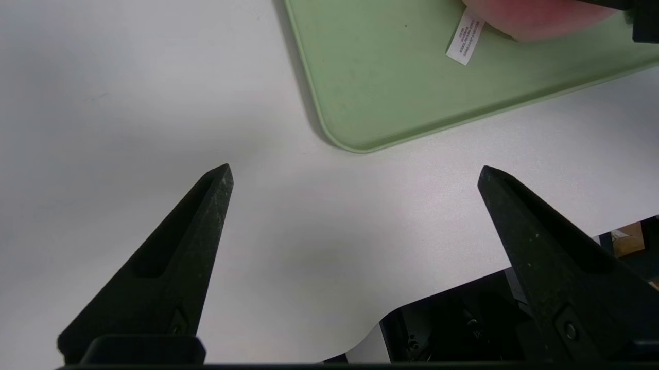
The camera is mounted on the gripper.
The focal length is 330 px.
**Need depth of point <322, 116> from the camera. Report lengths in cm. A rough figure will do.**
It's 26 cm away.

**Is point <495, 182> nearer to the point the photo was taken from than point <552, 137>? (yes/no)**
yes

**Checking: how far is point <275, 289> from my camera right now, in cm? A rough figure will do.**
Point <275, 289> sits about 28 cm away.

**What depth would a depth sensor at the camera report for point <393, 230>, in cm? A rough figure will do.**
Roughly 28 cm.

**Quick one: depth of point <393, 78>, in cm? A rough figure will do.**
27 cm, roughly.

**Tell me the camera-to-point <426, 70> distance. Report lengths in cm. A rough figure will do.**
The depth is 27 cm.

